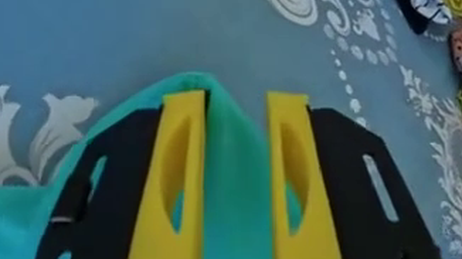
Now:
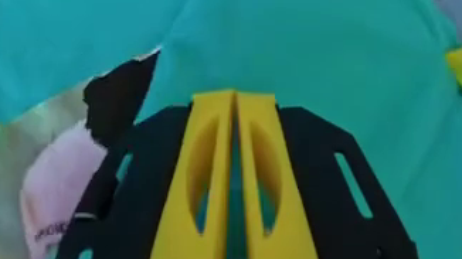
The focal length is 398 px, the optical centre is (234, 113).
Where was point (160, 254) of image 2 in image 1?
moved
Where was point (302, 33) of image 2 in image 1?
out of view
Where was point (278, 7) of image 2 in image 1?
out of view
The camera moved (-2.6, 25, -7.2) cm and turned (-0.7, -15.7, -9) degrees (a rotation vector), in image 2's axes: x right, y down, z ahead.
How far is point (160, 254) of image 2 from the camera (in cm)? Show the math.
In image 1: it moved, so can't triangulate
Depth by eye ≈ 7.5 cm
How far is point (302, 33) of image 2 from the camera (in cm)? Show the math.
In image 1: out of view, so can't triangulate
Depth by eye ≈ 25.6 cm
